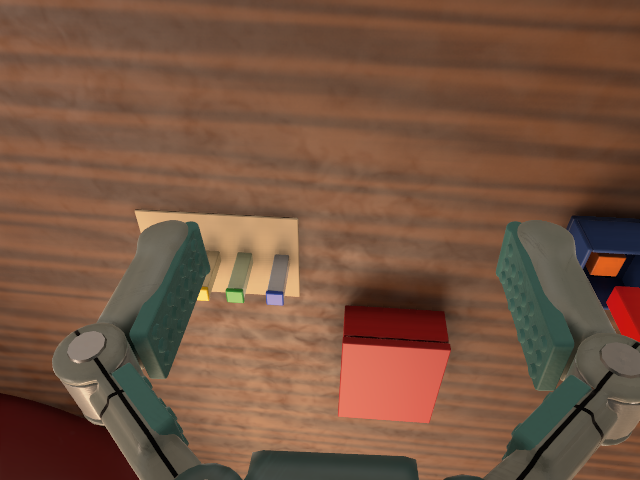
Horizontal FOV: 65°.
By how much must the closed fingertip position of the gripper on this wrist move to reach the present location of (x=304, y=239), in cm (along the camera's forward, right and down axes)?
(53.2, -2.7, -0.2)

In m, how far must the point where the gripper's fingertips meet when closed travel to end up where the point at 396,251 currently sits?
0.543

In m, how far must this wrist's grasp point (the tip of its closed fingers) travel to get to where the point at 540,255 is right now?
0.042

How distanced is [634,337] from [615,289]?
0.061m

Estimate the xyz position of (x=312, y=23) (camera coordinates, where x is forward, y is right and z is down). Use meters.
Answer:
(0.474, -0.007, -0.205)

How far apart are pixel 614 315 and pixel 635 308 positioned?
0.088 feet

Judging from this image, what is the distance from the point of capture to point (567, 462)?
0.073m

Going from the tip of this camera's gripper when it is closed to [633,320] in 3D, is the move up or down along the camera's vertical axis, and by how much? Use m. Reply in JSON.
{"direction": "down", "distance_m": 0.082}

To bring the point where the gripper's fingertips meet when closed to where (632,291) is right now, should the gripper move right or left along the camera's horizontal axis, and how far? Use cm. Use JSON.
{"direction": "right", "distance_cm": 33.5}

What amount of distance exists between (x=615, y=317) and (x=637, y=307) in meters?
0.027

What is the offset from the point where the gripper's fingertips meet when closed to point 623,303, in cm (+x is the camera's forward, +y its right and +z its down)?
(41.7, 31.8, 6.7)

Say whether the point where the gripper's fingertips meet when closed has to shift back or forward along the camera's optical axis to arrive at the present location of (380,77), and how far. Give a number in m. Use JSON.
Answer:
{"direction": "forward", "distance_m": 0.383}

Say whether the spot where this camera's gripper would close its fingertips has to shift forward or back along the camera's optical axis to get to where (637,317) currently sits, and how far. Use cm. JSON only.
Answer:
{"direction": "forward", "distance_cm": 40.0}

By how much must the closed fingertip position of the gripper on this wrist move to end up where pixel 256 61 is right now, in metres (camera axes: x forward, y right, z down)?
(0.382, -0.071, -0.180)

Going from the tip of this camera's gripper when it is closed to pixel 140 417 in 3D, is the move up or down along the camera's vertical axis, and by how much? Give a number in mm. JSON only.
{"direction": "down", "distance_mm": 27}

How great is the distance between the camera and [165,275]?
10.4 centimetres

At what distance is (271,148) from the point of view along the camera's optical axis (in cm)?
56.6

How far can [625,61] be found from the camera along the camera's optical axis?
476 mm

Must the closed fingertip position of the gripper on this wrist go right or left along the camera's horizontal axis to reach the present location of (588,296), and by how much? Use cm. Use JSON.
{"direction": "right", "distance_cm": 4.3}

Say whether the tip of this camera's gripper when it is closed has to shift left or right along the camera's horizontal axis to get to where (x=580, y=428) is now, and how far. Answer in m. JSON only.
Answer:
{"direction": "right", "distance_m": 0.032}
